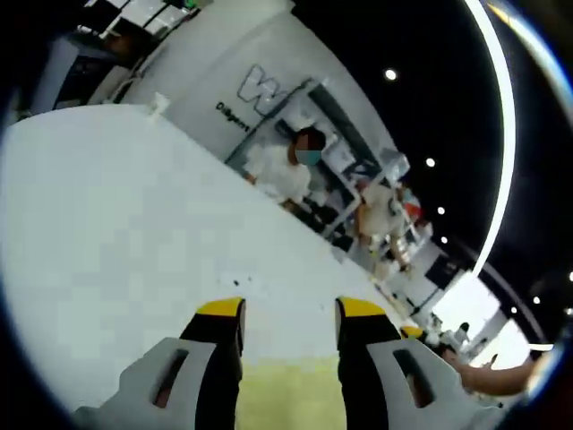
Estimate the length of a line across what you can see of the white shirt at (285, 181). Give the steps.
Physical size ≈ 50.5 cm
Edges: (257, 153), (302, 198)
Size in pixels = √((302 - 257)² + (198 - 153)²) = 64 px
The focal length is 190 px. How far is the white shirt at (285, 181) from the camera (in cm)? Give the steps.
Depth = focal length · physical size / size in pixels = 190 · 50.5 / 64 = 149.9 cm
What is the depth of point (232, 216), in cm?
44.2
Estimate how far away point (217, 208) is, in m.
0.411
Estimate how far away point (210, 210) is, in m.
0.378
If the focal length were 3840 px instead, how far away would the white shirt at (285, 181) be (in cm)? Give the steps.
Depth = focal length · physical size / size in pixels = 3840 · 50.5 / 64 = 3030.0 cm
